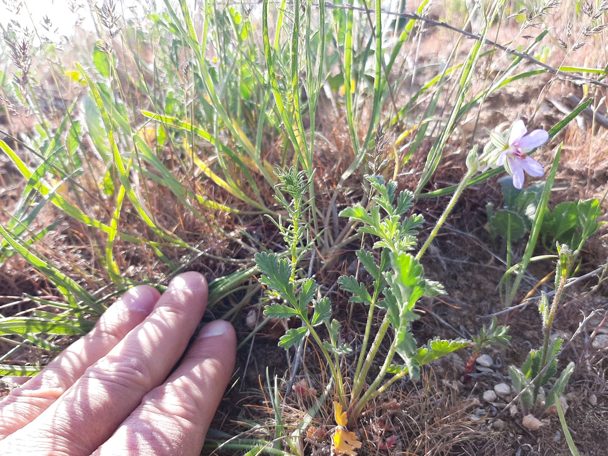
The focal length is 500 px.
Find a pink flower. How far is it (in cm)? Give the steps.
Pixel: (517, 152)
Edges: (513, 185), (523, 121)
Size in pixels = sqrt((523 - 513)^2 + (185 - 121)^2) = 65 px
Real size ≈ 2.8 cm
Distance from the camera = focal length * real size / size in pixels = 500 * 2.8 / 65 = 21.5 cm
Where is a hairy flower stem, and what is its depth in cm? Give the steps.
Pixel: (550, 323)
Edges: (534, 399), (564, 269)
Size in pixels = sqrt((564 - 534)^2 + (399 - 269)^2) = 133 px
Real size ≈ 6.2 cm
Distance from the camera = focal length * real size / size in pixels = 500 * 6.2 / 133 = 23.3 cm
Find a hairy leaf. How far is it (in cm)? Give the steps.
Pixel: (440, 349)
Edges: (416, 356), (470, 340)
Size in pixels = sqrt((470 - 416)^2 + (356 - 340)^2) = 56 px
Real size ≈ 2.4 cm
Distance from the camera = focal length * real size / size in pixels = 500 * 2.4 / 56 = 21.4 cm
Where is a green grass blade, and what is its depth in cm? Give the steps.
Pixel: (534, 228)
Edges: (505, 307), (562, 143)
Size in pixels = sqrt((562 - 505)^2 + (307 - 143)^2) = 174 px
Real size ≈ 9.5 cm
Distance from the camera = focal length * real size / size in pixels = 500 * 9.5 / 174 = 27.3 cm
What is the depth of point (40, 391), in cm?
29.8
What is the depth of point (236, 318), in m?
0.335
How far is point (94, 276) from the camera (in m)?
0.354
